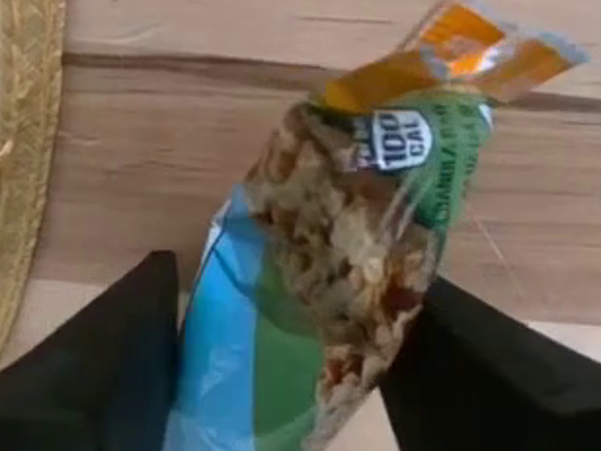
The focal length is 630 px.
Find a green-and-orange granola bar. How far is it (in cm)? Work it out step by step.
Location: (342, 284)
Edge pixels: (233, 191), (421, 310)
Size in pixels = √((421 - 233)² + (310 - 191)²) = 222 px
Actual size ≈ 2.7 cm
Depth = focal length × actual size / size in pixels = 630 × 2.7 / 222 = 7.7 cm
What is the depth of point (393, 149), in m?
0.071
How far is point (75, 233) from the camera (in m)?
0.099
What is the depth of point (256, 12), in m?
0.082
